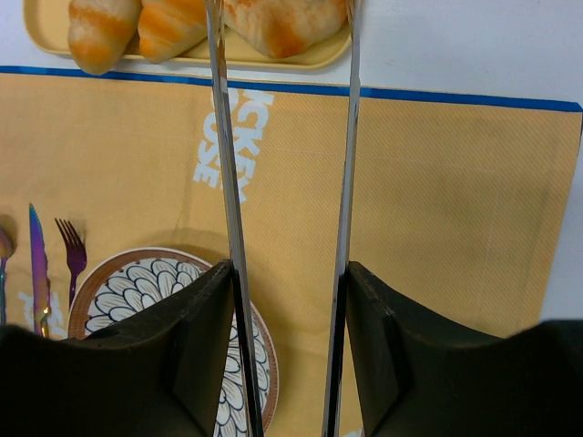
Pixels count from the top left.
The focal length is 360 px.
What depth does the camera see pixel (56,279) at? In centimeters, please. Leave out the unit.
36.9
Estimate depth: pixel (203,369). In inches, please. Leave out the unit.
3.9
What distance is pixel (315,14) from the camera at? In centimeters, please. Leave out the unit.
23.9
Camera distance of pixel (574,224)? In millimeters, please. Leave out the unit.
247
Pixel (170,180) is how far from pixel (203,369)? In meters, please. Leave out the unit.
0.249
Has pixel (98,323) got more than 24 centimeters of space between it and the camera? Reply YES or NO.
YES
